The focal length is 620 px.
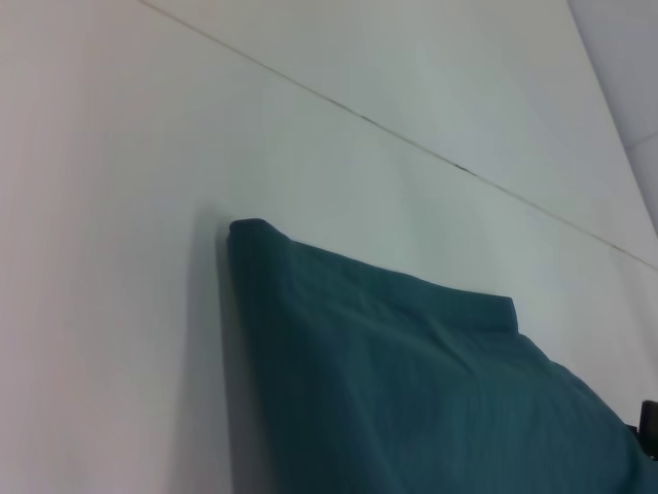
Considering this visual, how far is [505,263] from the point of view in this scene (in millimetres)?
477

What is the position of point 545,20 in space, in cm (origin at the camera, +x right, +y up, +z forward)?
(30.1, 31.2, 85.4)

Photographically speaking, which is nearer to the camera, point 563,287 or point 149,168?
point 149,168

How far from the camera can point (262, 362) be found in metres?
0.26

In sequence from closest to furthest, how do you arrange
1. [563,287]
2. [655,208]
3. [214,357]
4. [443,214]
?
[214,357]
[443,214]
[563,287]
[655,208]

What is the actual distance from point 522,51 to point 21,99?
614mm

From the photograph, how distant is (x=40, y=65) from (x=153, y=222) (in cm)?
7.7

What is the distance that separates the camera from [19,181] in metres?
0.23

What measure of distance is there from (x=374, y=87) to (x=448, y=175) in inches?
3.41

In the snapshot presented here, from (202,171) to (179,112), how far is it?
0.102ft

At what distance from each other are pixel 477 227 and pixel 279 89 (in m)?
0.19

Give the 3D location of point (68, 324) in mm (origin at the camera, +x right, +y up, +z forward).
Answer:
(-89, -26, 221)

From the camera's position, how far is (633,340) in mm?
600

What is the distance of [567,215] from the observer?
2.005 feet

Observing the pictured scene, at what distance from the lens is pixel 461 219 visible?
0.46 metres

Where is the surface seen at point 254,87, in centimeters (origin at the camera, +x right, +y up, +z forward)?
(-3.8, 9.0, 34.7)

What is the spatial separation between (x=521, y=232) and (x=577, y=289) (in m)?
0.08

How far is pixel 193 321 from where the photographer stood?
25.7 cm

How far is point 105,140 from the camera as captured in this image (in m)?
0.26

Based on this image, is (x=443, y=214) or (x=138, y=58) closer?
(x=138, y=58)

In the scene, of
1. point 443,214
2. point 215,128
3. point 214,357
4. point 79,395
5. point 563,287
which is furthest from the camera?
point 563,287

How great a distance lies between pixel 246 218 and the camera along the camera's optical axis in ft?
0.99

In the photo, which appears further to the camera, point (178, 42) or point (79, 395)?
point (178, 42)
